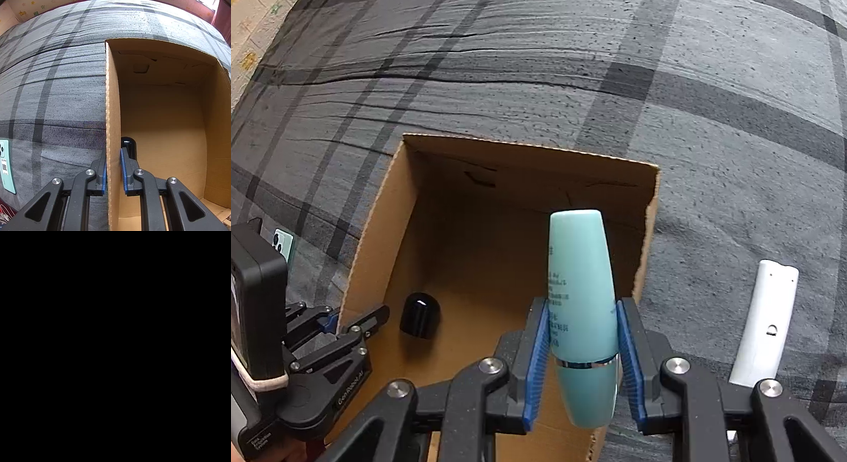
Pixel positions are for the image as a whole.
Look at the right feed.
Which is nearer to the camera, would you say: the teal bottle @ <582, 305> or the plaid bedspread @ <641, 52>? The teal bottle.
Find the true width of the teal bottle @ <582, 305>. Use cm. Around 2.4cm, I'd say.
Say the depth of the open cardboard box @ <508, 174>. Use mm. Roughly 245mm from the viewpoint.
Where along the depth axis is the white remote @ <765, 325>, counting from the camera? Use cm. That's 24.1cm.
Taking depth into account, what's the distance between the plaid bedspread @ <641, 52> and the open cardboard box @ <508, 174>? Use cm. Roughly 24.5cm.
